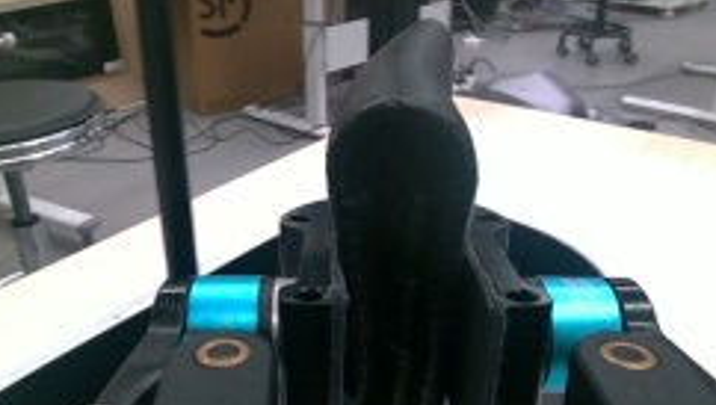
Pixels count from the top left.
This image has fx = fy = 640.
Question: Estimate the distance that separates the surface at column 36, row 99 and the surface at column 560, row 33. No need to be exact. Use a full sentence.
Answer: From the surface at column 36, row 99 to the surface at column 560, row 33 it is 3.4 m.

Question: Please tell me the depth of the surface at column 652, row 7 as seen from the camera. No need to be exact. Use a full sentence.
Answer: Seen from the camera, the surface at column 652, row 7 lies at a depth of 4.4 m.

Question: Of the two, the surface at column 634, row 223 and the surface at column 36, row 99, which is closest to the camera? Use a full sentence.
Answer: Comparing how far the surface at column 634, row 223 and the surface at column 36, row 99 are from the camera, the nearer is the surface at column 634, row 223.

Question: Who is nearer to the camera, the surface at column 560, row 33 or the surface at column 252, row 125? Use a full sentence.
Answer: Looking at the surface at column 560, row 33 and the surface at column 252, row 125, what sits nearer the lens is the surface at column 252, row 125.

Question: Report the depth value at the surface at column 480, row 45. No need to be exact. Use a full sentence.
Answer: The surface at column 480, row 45 has a depth from the camera of 3.5 m.

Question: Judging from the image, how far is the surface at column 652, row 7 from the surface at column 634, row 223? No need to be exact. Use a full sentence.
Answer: The segment joining the surface at column 652, row 7 and the surface at column 634, row 223 has a length of 4.6 m.

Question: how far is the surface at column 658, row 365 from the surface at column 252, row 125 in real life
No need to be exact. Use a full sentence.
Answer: The direct distance between the surface at column 252, row 125 and the surface at column 658, row 365 works out to 2.4 m.

